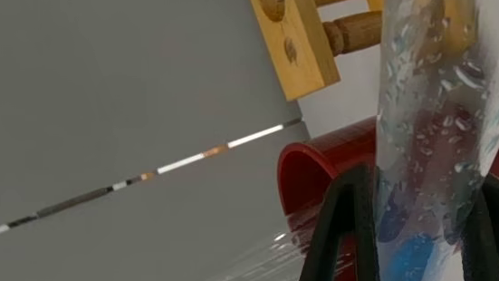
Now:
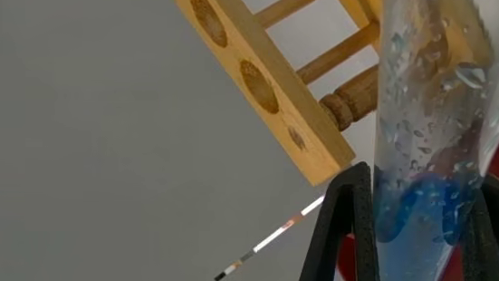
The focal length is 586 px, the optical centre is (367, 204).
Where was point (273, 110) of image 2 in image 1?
[276, 18]
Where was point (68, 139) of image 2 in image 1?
out of view
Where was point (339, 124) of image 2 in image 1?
[332, 50]
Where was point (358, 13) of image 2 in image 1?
out of view
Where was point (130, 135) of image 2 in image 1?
[95, 12]
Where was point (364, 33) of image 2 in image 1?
out of view
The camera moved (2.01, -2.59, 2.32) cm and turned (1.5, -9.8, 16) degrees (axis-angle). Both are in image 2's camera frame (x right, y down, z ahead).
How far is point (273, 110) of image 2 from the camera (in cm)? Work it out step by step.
Match in image 1: (276, 18)
Lens distortion: small
Without the rotation = (276, 18) rotated by (-1.5, 9.8, -16) degrees = (332, 56)
Parallax in x = 332 - 273 = 59 px
Pixels from centre = 332 - 367 = -35 px
Depth = (focal length · move right - pixels from centre · move ahead) / parallax = (586 · 2.01 - (-35) · 2.32) / 59 = (1177.86 - (-81.2)) / 59 = 1259.06 / 59 = 21.3 cm
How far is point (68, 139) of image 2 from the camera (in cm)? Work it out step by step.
Match in image 1: out of view, so can't triangulate
Estimated depth ≈ 38.2 cm
